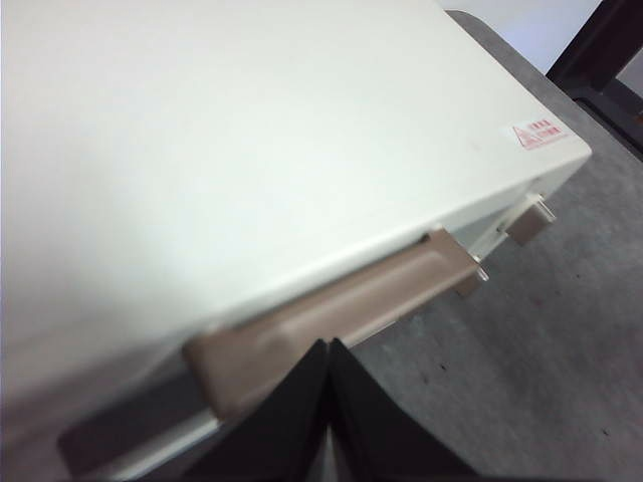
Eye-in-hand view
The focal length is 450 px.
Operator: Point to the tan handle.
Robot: (332, 312)
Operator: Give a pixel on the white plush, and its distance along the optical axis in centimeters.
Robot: I can't spot any white plush.
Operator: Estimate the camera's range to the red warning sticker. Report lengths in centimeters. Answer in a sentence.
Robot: The red warning sticker sits 28.0 centimetres from the camera.
